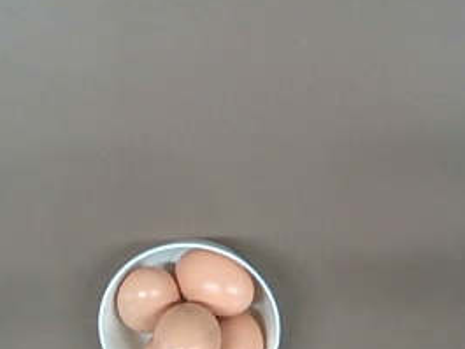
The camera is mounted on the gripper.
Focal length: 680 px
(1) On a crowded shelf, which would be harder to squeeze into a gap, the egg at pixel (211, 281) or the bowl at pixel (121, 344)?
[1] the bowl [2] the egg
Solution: 1
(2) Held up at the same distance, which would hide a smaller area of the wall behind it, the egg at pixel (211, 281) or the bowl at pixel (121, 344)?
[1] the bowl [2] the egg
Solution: 2
